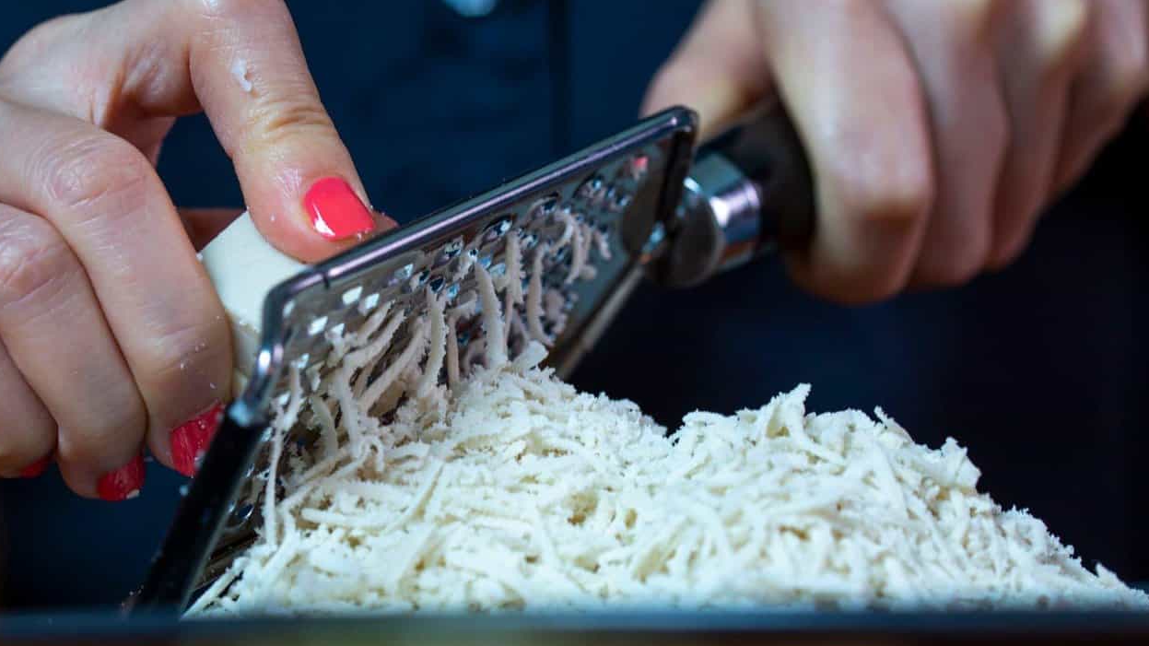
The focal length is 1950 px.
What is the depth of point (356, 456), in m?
0.339
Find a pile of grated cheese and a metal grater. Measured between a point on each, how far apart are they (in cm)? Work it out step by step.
Pile of grated cheese: pixel (642, 514), depth ≈ 32.5 cm
Metal grater: pixel (480, 229), depth ≈ 33.7 cm
Gap across the image ≈ 5.5 cm
Depth gap = 33.7 − 32.5 = 1.2 cm
Distance = √(gap across the image² + depth gap²) = √(5.5² + 1.2²) = 5.6 cm
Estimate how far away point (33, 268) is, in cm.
32.8
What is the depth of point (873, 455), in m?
0.336
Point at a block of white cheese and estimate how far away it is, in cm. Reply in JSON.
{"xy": [246, 286], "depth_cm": 32.4}
